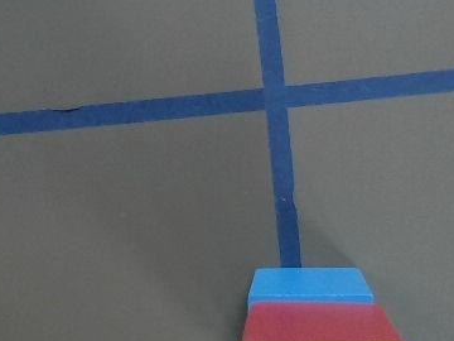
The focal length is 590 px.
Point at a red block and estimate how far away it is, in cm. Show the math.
Position in the image: (275, 322)
Endpoints: (246, 322), (391, 322)
Size in the image = 391 - 246 = 145 px
Physical size ≈ 4.9 cm
Depth = focal length * physical size / size in the image = 590 * 4.9 / 145 = 19.9 cm
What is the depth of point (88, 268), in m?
0.275
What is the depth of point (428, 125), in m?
0.268
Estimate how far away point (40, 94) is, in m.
0.271
